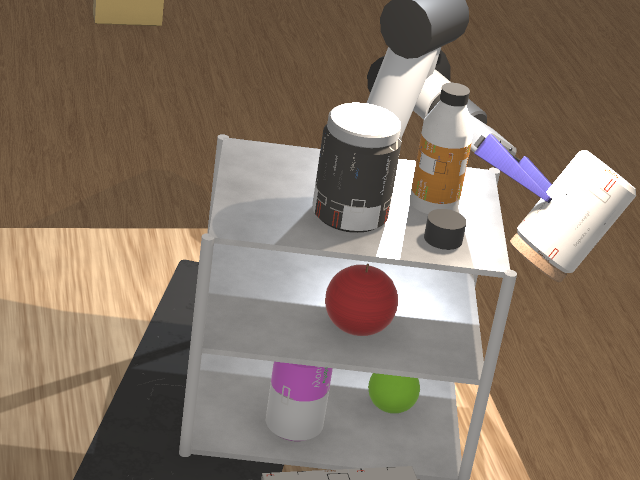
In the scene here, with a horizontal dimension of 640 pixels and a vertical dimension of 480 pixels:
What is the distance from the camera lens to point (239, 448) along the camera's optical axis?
69.53 inches

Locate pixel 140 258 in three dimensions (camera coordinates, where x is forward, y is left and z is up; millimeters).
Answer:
(2087, 238, -25)

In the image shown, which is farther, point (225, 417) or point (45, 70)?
point (45, 70)

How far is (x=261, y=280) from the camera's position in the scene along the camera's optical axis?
1809 mm

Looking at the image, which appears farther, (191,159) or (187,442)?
(191,159)

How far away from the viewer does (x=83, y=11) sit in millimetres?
4283

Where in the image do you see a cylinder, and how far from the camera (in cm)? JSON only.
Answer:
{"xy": [445, 229], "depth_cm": 163.6}

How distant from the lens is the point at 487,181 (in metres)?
1.79

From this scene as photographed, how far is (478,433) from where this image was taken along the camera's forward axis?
172.8cm

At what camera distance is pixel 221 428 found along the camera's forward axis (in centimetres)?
179.2

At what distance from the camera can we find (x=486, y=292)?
3331mm

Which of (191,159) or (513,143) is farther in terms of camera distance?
(513,143)

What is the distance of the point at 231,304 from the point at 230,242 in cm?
16.3

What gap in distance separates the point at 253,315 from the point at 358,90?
2.39 meters

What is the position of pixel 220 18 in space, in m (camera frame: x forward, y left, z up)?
(4.361, 0.276, 0.615)

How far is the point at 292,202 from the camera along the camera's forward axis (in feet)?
5.55

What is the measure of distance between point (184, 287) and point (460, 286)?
1.278ft

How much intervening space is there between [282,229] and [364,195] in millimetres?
94
